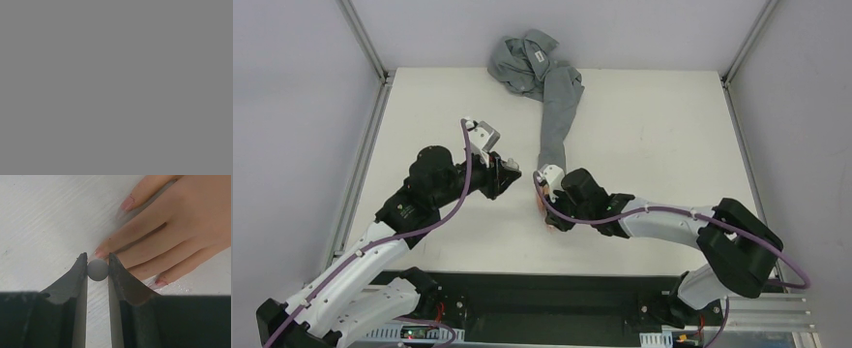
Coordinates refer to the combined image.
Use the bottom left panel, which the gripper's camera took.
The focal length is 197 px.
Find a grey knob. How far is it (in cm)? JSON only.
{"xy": [98, 271], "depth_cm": 13.1}
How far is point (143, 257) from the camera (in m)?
0.17
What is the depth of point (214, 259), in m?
0.18
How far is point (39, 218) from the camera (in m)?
0.20
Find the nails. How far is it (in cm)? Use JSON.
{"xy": [128, 203], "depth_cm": 17.1}
